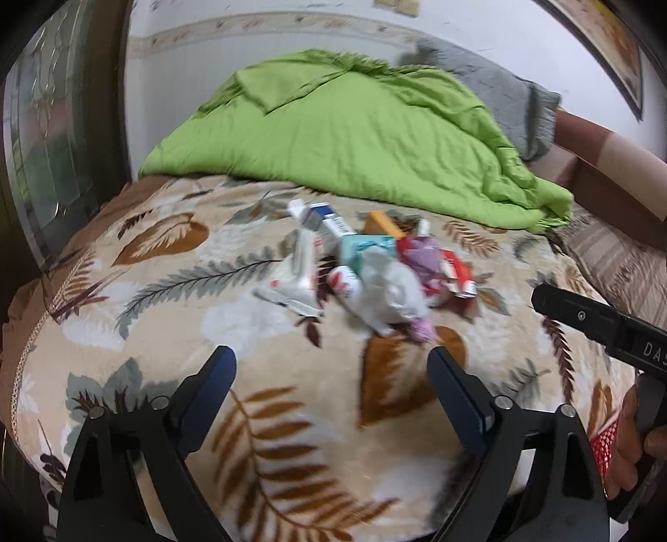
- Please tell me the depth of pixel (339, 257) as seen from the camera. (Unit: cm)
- The picture puts pixel (339, 257) at a depth of 32.9 centimetres.
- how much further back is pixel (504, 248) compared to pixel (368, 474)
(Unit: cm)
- The camera's distance to pixel (504, 248) is greater than its distance to pixel (368, 474) by 34.7 centimetres.
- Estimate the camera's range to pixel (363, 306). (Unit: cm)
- The distance between the lens and pixel (363, 306) is 27.0 centimetres.
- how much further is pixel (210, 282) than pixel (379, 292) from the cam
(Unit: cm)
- The additional distance from the camera to pixel (210, 282), beyond pixel (379, 292), is 4.7 centimetres.
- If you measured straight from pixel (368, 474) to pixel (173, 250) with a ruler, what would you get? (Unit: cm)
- Pixel (173, 250) lies at a distance from pixel (368, 474) of about 35.6 centimetres.
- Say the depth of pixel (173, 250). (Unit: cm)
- As far as I can tell, pixel (173, 250) is 31.5 centimetres from the camera.
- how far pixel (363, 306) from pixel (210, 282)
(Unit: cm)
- Measured point to point, pixel (363, 306) and pixel (210, 282) are 18.4 centimetres apart.
